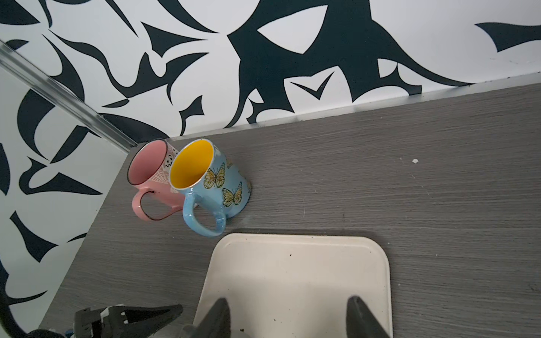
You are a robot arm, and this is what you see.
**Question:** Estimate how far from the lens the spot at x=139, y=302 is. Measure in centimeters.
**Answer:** Somewhere near 47 cm.

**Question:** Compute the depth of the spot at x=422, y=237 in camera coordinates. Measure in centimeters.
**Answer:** 30 cm, roughly.

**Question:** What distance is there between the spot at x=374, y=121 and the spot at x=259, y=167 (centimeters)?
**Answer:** approx 22 cm

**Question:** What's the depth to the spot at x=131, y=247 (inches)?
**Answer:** Looks like 21 in.

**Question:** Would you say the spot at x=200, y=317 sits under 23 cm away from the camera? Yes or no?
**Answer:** no

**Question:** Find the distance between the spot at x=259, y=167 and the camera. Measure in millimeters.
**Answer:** It's roughly 489 mm from the lens.

